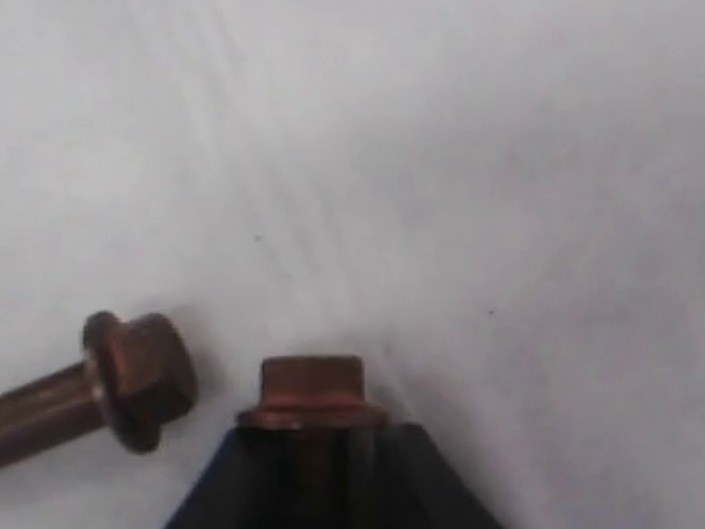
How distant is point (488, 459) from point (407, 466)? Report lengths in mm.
About 29 millimeters.
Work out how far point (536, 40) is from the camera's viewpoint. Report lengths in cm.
About 14.1 centimeters.
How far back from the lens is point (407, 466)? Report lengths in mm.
About 102 millimeters.
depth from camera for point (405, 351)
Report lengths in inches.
About 5.1 inches.
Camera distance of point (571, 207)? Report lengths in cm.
About 13.5 centimeters.
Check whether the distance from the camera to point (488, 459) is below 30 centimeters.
Yes.
